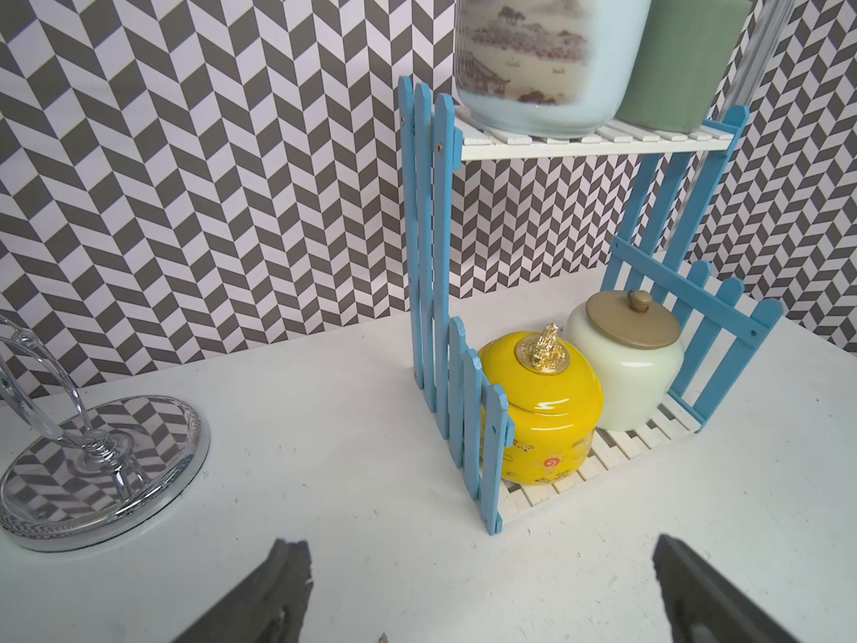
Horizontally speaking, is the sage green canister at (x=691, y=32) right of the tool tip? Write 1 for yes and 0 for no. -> 1
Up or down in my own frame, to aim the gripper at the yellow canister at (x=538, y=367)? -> You'd move down.
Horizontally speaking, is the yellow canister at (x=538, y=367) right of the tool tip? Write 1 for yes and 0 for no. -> 1
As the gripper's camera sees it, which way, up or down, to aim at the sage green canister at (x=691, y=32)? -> Move up in the image.
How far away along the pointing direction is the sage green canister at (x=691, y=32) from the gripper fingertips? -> Close to 28.8 cm.
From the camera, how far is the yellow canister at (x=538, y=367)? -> It's 31.3 cm away.
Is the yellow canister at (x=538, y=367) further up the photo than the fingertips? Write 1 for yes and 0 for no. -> 1.
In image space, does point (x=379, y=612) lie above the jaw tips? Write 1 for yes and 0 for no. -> 0.
